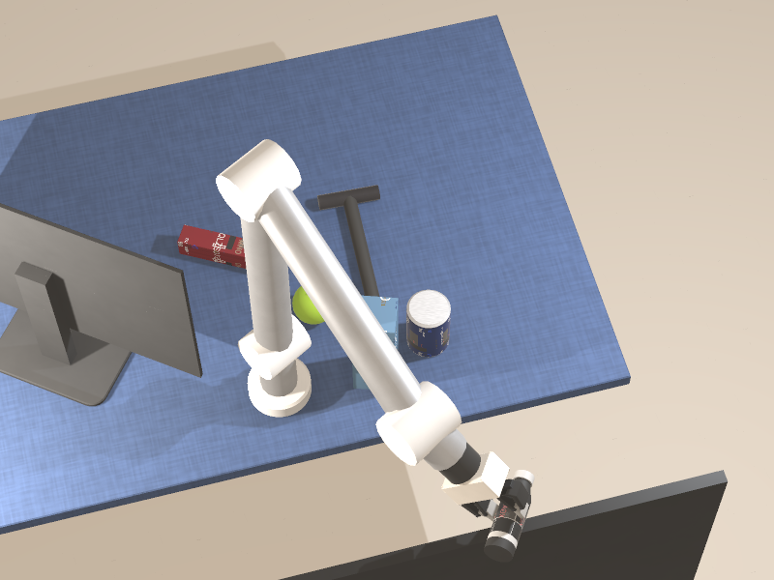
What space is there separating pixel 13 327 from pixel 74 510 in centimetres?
36.3

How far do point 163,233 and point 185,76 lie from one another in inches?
55.09

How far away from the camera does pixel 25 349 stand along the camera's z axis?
129.51 inches

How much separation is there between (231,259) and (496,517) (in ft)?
2.729

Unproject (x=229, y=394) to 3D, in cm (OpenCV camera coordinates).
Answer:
(-26.7, 17.8, 325.4)

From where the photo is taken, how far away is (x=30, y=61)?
4.774 metres

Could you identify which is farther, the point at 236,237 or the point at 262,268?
the point at 236,237

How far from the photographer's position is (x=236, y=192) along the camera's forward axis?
104.65 inches

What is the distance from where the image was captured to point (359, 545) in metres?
4.113

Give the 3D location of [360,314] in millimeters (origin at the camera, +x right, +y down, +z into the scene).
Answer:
(-37, 34, 2656)

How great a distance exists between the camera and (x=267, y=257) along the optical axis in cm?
281.9

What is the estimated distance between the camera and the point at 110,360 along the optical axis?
3278 millimetres

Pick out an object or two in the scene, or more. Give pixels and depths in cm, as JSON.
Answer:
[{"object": "can", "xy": [428, 323], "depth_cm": 319.5}, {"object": "monitor", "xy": [86, 309], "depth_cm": 312.0}]

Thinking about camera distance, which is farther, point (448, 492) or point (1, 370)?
point (1, 370)

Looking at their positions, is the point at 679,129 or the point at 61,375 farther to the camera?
the point at 679,129

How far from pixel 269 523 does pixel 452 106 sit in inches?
43.06

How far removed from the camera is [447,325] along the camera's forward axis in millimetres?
3224

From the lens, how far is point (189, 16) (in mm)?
4842
